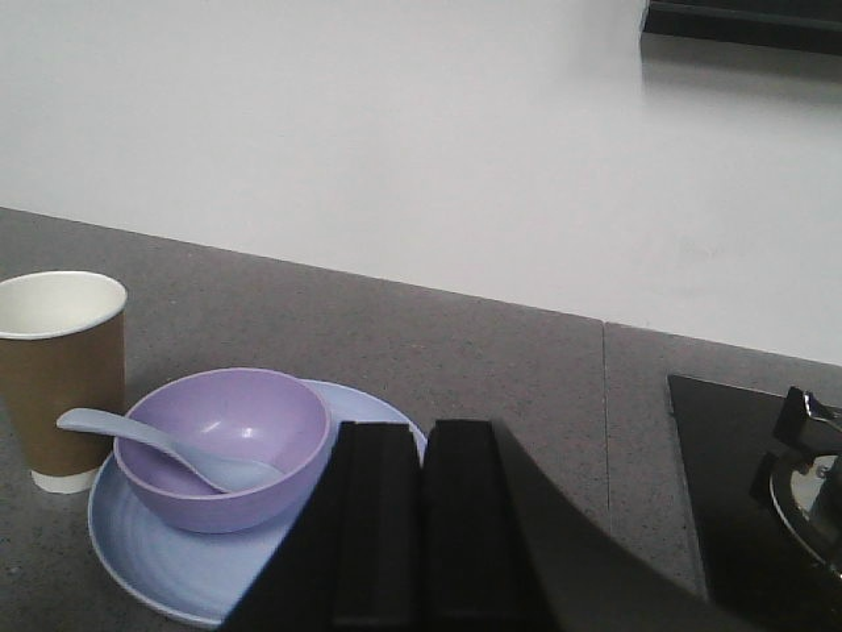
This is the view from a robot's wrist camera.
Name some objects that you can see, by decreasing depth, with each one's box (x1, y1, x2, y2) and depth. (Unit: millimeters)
- black stove: [670, 375, 842, 632], 527 mm
- purple bowl: [114, 367, 332, 533], 485 mm
- light blue spoon: [57, 408, 283, 492], 450 mm
- brown paper cup: [0, 271, 126, 494], 386 mm
- light blue plate: [88, 381, 426, 629], 386 mm

